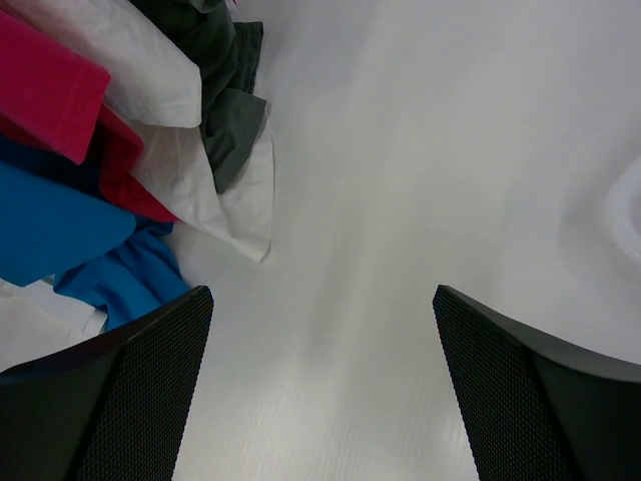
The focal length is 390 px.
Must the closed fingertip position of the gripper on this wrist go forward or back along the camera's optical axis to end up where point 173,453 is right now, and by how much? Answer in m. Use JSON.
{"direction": "back", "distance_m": 0.036}

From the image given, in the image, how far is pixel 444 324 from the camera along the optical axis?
13.9 cm

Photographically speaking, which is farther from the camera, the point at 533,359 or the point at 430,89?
the point at 430,89

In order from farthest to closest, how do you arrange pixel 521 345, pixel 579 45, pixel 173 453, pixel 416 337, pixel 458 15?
pixel 458 15, pixel 579 45, pixel 416 337, pixel 173 453, pixel 521 345

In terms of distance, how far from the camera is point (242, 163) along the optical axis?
0.423 metres

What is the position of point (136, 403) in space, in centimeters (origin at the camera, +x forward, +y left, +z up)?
(9.2, 4.5, -3.8)

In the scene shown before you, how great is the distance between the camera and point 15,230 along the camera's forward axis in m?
0.261

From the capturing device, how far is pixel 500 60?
41.2 cm

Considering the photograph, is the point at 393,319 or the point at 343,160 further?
the point at 343,160

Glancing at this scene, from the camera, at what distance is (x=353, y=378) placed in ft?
1.143

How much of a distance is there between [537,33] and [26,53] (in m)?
0.454

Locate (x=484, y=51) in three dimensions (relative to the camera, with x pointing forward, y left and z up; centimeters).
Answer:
(42.0, -17.3, 20.9)

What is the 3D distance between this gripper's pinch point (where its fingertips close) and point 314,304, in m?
0.232

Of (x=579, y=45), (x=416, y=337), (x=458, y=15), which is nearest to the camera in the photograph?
(x=416, y=337)

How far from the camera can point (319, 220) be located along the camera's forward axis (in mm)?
404

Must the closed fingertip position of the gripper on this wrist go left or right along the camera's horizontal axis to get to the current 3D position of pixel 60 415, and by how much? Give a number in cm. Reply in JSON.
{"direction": "left", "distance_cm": 4.3}

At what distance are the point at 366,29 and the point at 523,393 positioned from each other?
19.06 inches

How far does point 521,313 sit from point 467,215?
0.099 meters

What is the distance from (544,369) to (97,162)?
0.463m

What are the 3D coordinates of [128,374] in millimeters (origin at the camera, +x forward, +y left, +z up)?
(88, 44, -29)

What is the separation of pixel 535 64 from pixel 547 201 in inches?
6.09

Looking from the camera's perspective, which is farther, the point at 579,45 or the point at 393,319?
the point at 579,45

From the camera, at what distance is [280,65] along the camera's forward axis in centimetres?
48.4

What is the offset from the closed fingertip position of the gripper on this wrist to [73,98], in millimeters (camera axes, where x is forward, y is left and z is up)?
(92, 154, 110)

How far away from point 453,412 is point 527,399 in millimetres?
269

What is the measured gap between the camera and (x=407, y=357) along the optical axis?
343 mm

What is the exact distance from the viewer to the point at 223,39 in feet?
1.351
